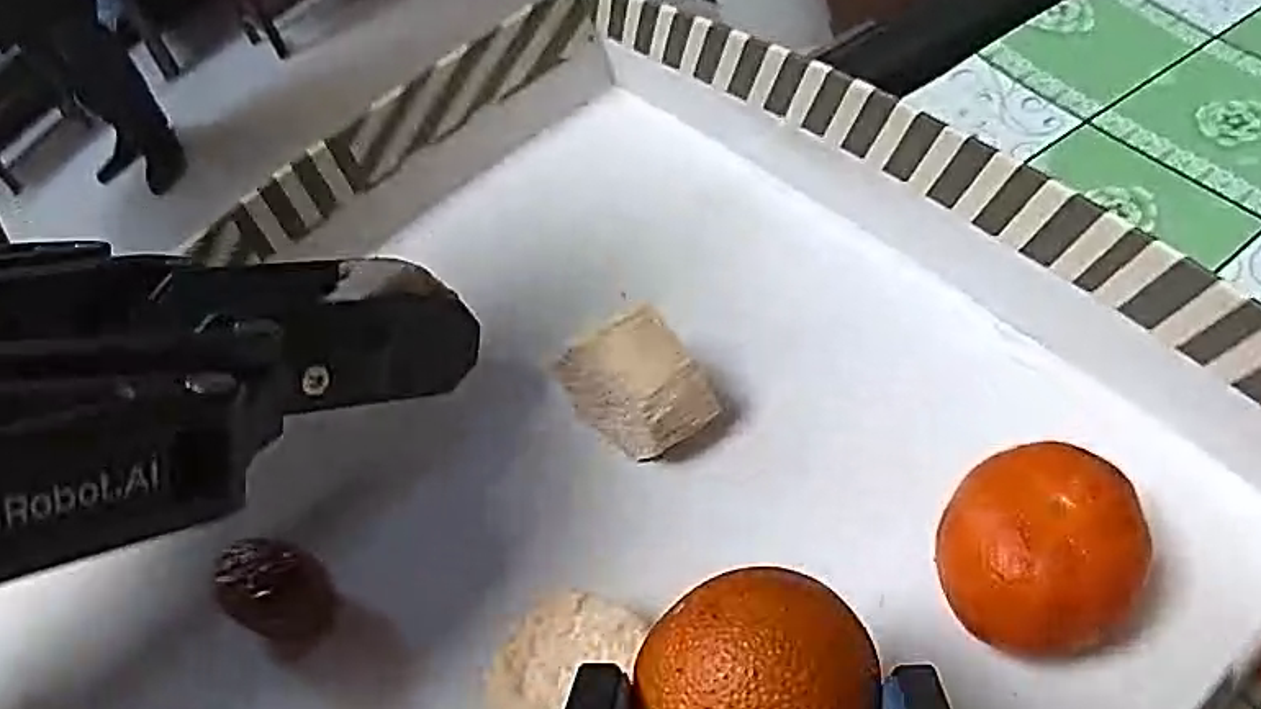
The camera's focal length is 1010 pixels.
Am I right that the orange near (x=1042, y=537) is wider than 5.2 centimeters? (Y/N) N
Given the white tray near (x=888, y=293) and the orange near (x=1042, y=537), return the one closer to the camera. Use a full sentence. Between the white tray near (x=888, y=293) and the orange near (x=1042, y=537), the one closer to the camera is the orange.
